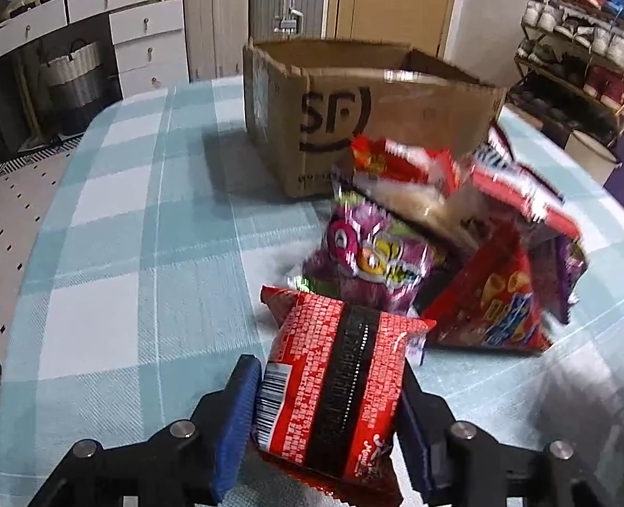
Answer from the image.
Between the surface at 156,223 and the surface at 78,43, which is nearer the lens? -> the surface at 156,223
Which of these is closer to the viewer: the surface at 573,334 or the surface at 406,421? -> the surface at 406,421
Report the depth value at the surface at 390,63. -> 37.3 cm
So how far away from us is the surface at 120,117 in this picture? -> 43.2 cm
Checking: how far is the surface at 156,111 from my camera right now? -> 43.7 cm
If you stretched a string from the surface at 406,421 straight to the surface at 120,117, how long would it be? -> 54.0 cm
